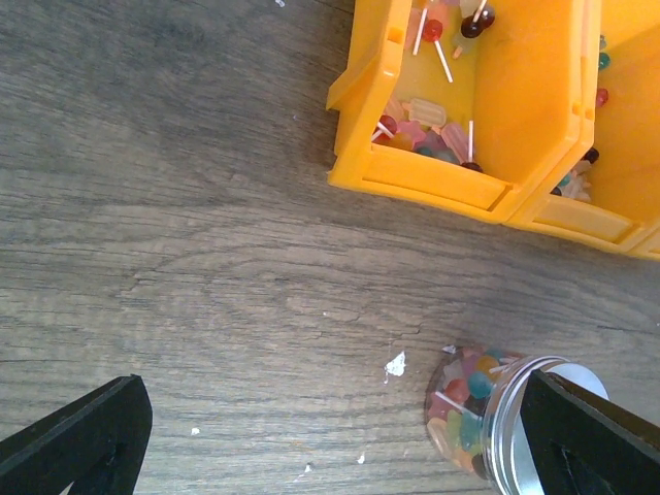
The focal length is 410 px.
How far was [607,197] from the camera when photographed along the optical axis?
309 mm

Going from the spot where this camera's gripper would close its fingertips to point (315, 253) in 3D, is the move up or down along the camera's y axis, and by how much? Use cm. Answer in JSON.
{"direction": "up", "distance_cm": 3.3}

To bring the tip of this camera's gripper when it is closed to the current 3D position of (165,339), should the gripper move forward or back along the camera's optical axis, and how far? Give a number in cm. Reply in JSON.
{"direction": "forward", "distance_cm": 10.9}

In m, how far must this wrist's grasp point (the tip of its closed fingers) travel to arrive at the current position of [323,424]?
0.154

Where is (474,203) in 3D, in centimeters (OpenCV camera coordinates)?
(8.5, -2.8, 24.3)

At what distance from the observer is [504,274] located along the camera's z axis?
0.968 feet

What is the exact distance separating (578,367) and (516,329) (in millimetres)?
76

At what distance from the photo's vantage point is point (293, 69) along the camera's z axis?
0.787ft

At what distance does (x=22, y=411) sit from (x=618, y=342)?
0.415 meters

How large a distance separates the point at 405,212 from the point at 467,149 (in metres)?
0.061

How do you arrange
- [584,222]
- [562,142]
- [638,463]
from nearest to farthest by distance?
[638,463], [562,142], [584,222]

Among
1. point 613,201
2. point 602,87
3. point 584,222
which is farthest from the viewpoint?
point 602,87

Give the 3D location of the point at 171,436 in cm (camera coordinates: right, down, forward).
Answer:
(-8.2, 9.4, 20.2)

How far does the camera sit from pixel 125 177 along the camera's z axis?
20.1 cm

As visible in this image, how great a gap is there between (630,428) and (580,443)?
0.47 inches

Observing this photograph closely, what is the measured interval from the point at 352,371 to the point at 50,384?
15.4 cm

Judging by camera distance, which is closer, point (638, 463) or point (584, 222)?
point (638, 463)

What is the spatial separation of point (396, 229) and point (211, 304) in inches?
4.83

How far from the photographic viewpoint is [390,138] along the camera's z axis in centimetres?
24.7

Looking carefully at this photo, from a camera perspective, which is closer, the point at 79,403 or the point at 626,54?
the point at 79,403

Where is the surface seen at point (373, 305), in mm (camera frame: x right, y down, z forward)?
(25, 34, 252)

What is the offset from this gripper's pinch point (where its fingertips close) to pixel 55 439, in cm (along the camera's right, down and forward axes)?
(-4.6, -0.4, -3.0)

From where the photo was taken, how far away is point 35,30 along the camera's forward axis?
19.0 centimetres

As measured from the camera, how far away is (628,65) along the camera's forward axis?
31.3cm

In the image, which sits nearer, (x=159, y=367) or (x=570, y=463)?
(x=570, y=463)

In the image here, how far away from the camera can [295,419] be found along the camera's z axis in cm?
22.8

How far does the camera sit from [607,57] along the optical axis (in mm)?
324
